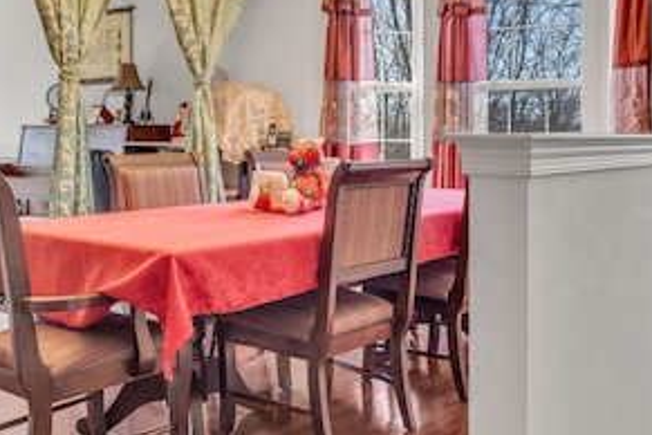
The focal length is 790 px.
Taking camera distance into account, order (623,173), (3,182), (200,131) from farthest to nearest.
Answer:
1. (200,131)
2. (3,182)
3. (623,173)

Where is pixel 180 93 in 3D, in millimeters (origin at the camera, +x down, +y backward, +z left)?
(-881, -5692, 994)

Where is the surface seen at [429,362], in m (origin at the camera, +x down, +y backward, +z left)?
(0.64, -3.59, -0.47)

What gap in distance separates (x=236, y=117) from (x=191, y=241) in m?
2.74

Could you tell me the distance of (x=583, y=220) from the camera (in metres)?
1.51

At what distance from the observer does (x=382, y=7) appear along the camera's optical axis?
16.8ft

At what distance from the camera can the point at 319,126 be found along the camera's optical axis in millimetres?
5044

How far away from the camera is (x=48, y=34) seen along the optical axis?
13.8ft

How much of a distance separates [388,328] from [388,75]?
9.05ft

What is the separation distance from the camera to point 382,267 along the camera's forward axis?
2.66m

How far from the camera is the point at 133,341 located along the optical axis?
7.93 ft

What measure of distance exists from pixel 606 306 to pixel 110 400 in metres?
2.21

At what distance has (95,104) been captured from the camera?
639 cm

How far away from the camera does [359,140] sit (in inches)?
196

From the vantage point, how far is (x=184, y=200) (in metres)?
3.52

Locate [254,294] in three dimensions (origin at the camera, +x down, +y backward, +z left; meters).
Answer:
(0.22, -2.39, 0.20)

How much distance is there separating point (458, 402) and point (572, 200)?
175 cm

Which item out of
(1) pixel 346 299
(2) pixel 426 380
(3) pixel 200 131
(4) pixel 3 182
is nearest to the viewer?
(4) pixel 3 182

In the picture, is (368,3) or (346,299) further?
(368,3)

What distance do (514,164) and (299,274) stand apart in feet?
4.08

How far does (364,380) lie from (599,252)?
75.3 inches

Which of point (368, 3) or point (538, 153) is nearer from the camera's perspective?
point (538, 153)
